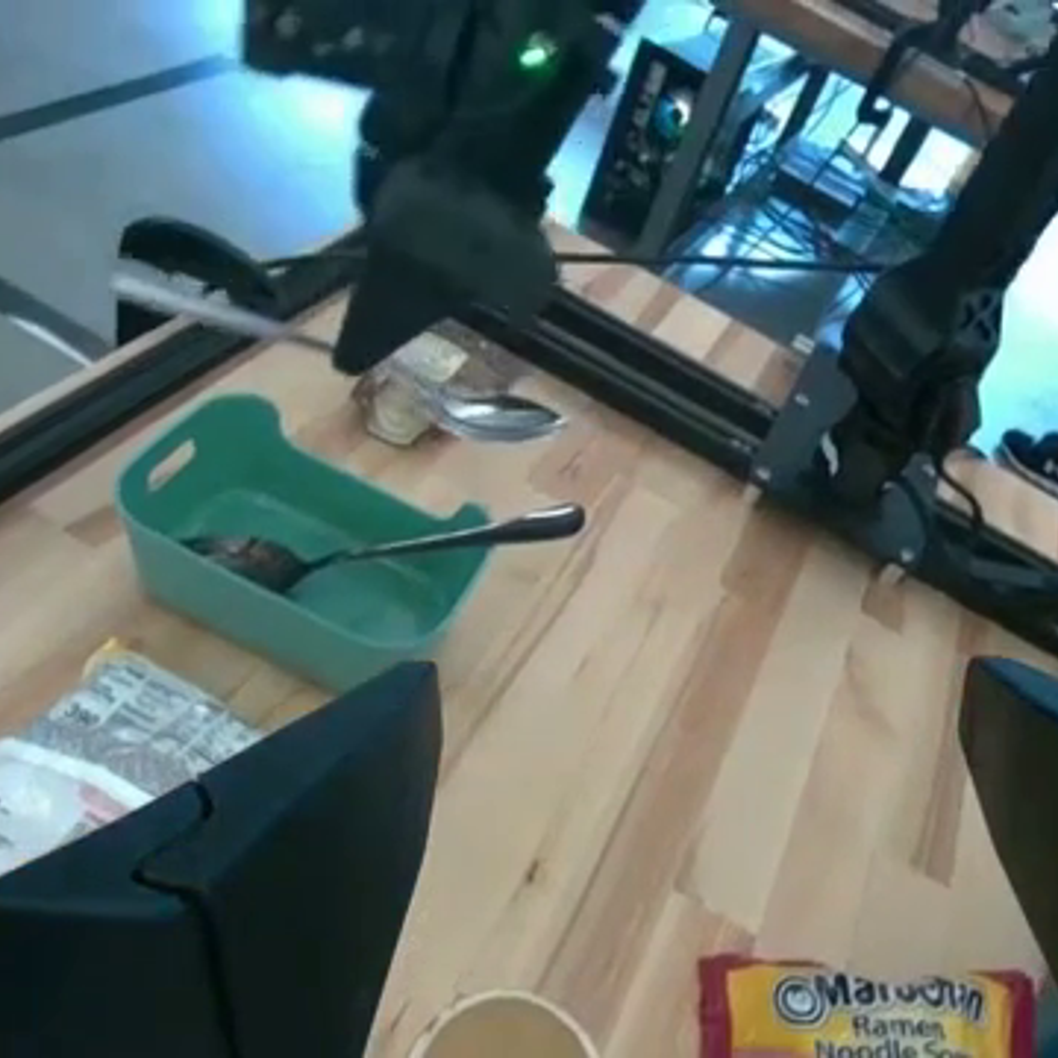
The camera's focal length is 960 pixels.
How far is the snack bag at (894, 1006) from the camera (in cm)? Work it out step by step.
True span ≈ 14.1 cm
Endpoints: (700, 1006), (1033, 1006)
Apparent span = 1033 − 700 = 333 px
Depth = focal length × true span / apparent span = 960 × 14.1 / 333 = 40.6 cm
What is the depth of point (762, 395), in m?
0.721
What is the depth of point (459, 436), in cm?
58.2
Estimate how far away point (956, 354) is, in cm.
54.1
